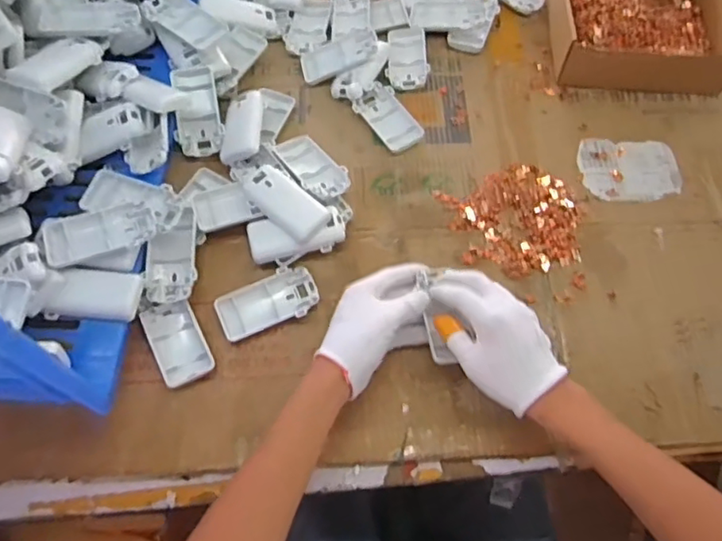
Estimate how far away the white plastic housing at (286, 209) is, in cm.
60.9
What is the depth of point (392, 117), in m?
0.68
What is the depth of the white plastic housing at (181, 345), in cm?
56.4
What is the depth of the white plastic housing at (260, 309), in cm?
58.9
